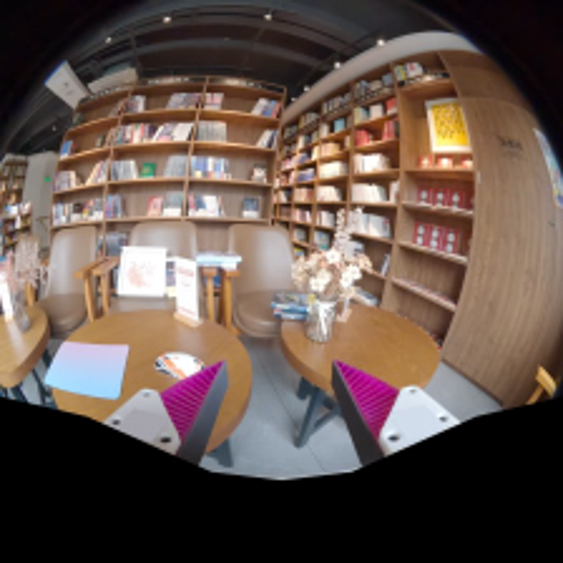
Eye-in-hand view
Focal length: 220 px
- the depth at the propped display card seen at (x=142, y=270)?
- 103.6 cm
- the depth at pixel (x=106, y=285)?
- 84.0 cm
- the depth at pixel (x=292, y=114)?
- 327.5 cm
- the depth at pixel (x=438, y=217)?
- 162.1 cm
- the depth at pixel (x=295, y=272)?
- 59.4 cm
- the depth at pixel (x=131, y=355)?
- 44.9 cm
